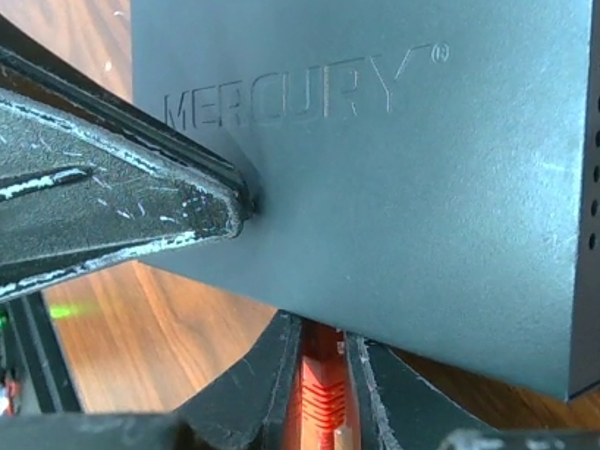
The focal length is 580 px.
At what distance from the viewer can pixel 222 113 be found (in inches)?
6.01

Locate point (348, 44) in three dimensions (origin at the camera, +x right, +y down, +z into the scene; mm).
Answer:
(10, -35, 114)

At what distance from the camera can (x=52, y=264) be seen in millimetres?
141

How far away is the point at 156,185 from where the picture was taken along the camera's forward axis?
0.133 metres

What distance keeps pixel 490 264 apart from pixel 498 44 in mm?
34

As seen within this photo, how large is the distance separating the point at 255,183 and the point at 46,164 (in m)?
0.047

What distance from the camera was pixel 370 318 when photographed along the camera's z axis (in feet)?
0.370

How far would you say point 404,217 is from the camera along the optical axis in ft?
0.343

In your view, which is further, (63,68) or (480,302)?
(63,68)

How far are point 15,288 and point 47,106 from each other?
44 mm

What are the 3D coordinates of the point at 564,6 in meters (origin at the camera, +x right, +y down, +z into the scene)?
(0.037, -0.030, 0.079)

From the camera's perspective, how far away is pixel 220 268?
159 millimetres

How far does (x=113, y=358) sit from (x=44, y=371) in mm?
137

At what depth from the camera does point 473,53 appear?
91mm

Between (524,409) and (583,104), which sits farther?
(524,409)

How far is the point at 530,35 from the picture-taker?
0.083 metres

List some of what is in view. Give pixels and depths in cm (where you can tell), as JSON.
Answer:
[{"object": "red plug", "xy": [317, 399]}, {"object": "flat matte-black box marked MERCURY", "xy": [408, 106], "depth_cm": 10.3}]
